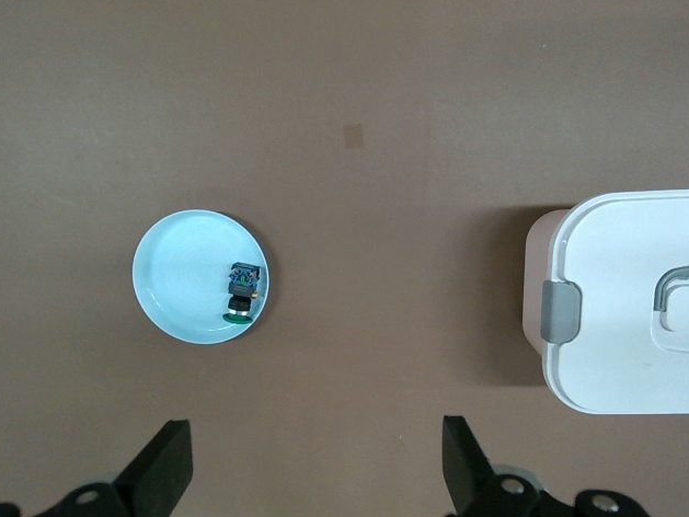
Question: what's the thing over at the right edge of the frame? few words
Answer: Storage container with white lid

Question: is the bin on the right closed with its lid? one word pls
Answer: Yes

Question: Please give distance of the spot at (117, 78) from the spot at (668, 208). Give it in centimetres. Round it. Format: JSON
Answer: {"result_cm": 65}

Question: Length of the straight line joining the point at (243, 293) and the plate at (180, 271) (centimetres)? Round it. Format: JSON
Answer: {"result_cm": 10}

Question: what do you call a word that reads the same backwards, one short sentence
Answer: It's called a palindrome.

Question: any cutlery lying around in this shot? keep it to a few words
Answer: No, no cutlery visible.

